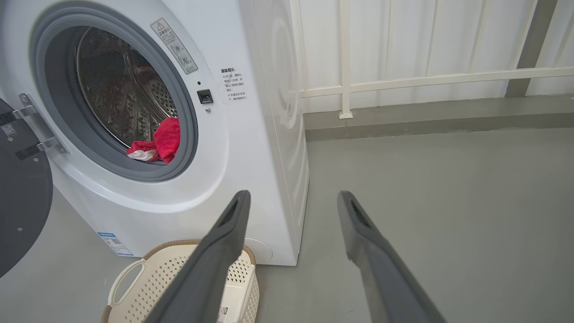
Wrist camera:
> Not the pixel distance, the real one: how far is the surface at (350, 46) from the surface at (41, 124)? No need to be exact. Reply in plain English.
About 125 cm, straight-line.
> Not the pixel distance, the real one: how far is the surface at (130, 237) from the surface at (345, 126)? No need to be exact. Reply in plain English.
About 105 cm, straight-line.
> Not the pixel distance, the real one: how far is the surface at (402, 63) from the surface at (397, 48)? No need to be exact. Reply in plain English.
About 8 cm, straight-line.
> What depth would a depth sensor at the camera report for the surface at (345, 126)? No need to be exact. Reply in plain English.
It's about 118 cm away.
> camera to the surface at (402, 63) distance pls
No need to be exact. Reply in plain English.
The camera is 113 cm from the surface at (402, 63).
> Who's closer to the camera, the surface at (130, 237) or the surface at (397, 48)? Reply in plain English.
It looks like the surface at (130, 237) is nearer.
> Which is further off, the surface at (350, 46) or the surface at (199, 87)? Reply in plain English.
The farther one is the surface at (350, 46).
